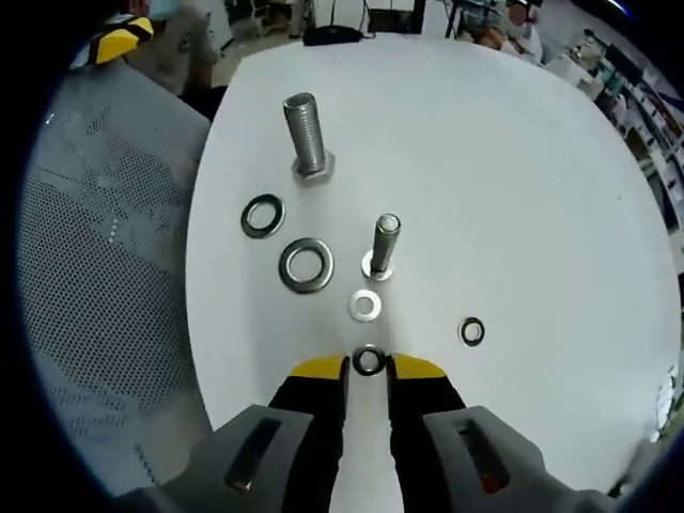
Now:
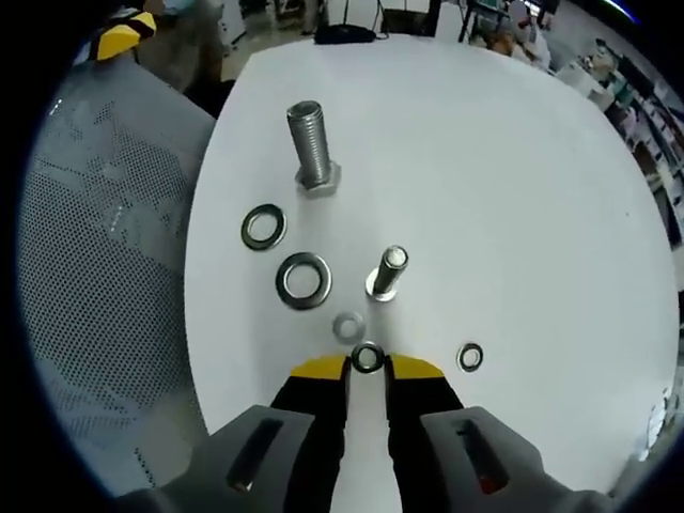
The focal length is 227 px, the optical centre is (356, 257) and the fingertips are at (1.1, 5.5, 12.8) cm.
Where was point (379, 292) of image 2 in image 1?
[376, 271]
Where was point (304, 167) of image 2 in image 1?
[300, 156]
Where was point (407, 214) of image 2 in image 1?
[401, 197]
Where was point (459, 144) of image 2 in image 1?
[449, 132]
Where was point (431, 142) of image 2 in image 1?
[421, 131]
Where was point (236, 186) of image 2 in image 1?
[235, 178]
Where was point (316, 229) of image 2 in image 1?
[314, 215]
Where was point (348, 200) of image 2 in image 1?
[344, 188]
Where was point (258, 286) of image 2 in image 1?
[259, 273]
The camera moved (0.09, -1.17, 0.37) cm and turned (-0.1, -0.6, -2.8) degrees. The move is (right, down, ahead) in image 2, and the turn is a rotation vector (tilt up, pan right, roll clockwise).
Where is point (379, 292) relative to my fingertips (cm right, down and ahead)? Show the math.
In image 1: (376, 271)
Lens distortion: small
Corrected for the turn = (376, 271) rotated by (0.1, 0.6, 2.8) degrees = (378, 272)
Parallax in y = 272 - 292 = -20 px
Pixels from centre = 272 - 257 = 15 px
Depth = (focal length · move down - pixels from centre · move ahead) / parallax = (227 · (-1.17) - 15 · 0.37) / (-20) = (-265.59 - 5.55) / (-20) = -271.14 / (-20) = 13.6 cm
Right of the camera = (x - centre x) · depth / focal length = (379 - 356) · 13.6 / 227 = 1.4 cm
Down from the camera = (y - centre y) · depth / focal length = (292 - 257) · 13.6 / 227 = 2.1 cm
From the fingertips = (right, down, depth) - fingertips = (1.4, 2.1, 13.6) - (1.1, 5.5, 12.8) = (0.3, -3.4, 0.8) cm
Between the fingers? no
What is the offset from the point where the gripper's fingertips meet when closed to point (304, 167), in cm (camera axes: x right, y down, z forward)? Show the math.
In image 1: (300, 156)
Lens distortion: too large to triangulate
Estimated depth ≈ 13.7 cm
Right of the camera ≈ -3.4 cm
Down from the camera ≈ -5.9 cm
From the fingertips = (right, down, depth) - fingertips = (-3.4, -5.9, 13.7) - (1.1, 5.5, 12.8) = (-4.5, -11.4, 0.9) cm
Between the fingers? no
